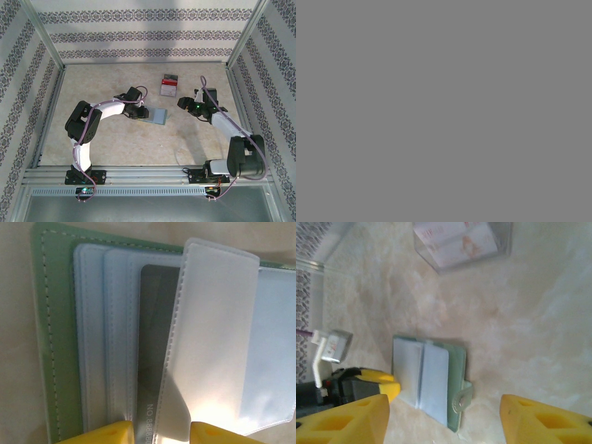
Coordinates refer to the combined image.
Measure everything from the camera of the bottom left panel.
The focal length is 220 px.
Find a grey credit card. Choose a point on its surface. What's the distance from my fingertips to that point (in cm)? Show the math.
Where the fingertips would meet: at (161, 431), depth ~ 9.4 cm
Grey credit card: at (155, 344), depth ~ 8.7 cm
Forward = object depth - fingertip depth = 8.7 - 9.4 = -0.7 cm
Right of the fingertips ~ -0.3 cm
Down from the fingertips ~ -3.7 cm
Straight-line distance = sqrt(forward**2 + right**2 + down**2) = sqrt((-0.7)**2 + (-0.3)**2 + (-3.7)**2) = 3.8 cm
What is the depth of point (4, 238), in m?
0.065
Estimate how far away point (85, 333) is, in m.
0.074
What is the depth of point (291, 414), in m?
0.146
